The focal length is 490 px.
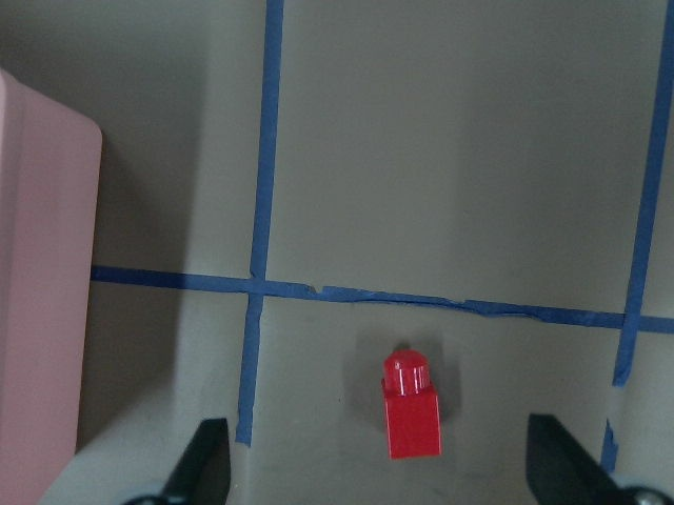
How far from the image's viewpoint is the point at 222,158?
11.72 inches

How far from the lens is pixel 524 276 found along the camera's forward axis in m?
0.30

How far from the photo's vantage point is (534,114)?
294 millimetres

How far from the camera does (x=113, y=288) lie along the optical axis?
0.31 meters

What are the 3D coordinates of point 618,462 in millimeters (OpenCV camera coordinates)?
(180, 140, 317)

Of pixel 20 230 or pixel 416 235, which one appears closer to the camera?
pixel 20 230

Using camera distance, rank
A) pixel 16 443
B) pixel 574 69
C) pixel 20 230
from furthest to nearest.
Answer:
pixel 574 69 → pixel 16 443 → pixel 20 230

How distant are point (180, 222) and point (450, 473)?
0.24m

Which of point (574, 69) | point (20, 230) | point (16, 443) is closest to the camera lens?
point (20, 230)

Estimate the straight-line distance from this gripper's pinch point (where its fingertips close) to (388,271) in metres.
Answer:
0.15

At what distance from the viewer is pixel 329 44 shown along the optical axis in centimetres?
29.0

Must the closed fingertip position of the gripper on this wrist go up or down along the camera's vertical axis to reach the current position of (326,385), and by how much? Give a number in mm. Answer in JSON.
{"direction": "down", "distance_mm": 28}

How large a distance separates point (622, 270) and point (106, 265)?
0.32 metres

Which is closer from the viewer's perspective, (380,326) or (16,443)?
(16,443)

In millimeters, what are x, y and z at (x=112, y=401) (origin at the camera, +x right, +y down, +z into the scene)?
(-150, 99, 315)

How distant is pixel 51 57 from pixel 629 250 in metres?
0.37

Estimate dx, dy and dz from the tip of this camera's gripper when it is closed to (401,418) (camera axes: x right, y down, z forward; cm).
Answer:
(2.3, 3.8, 12.3)

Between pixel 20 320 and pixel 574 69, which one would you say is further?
pixel 574 69

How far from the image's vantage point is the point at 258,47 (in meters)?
0.29

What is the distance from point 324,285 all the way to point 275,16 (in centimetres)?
16.5

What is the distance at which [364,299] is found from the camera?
0.31 metres

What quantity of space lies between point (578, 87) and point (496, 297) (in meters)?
0.14

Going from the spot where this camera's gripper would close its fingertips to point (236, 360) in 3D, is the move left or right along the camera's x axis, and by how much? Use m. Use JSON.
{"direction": "left", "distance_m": 0.079}

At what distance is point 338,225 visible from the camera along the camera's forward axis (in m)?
0.30

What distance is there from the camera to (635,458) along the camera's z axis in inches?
12.46

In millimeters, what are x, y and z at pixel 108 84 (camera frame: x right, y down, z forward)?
(-141, -100, 293)

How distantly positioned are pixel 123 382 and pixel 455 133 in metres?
0.26
